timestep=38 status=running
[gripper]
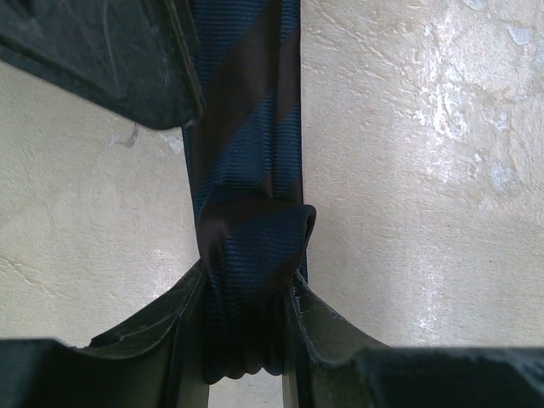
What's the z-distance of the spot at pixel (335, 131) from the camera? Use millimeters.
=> 148 millimetres
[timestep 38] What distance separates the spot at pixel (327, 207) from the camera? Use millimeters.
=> 152 millimetres
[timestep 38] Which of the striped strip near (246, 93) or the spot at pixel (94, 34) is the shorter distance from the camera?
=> the spot at pixel (94, 34)
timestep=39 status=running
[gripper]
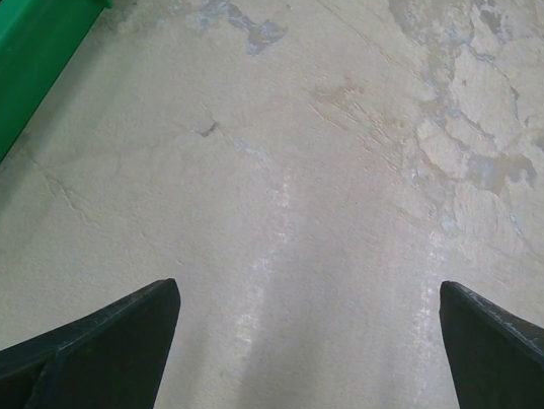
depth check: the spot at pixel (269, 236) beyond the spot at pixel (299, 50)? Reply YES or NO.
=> NO
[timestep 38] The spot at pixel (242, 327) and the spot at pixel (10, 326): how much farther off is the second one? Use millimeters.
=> 53 millimetres
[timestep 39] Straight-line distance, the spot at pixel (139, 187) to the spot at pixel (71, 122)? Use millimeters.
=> 57 millimetres
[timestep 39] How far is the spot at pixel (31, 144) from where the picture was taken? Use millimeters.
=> 260 millimetres
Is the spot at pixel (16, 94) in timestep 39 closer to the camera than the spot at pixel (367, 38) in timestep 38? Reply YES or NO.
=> NO
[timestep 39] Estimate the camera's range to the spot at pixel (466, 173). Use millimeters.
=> 262 millimetres
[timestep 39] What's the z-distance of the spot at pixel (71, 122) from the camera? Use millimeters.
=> 265 millimetres
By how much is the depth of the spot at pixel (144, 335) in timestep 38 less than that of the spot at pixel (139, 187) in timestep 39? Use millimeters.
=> 179 millimetres
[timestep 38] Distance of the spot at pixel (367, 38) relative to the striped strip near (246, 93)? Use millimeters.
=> 52 millimetres
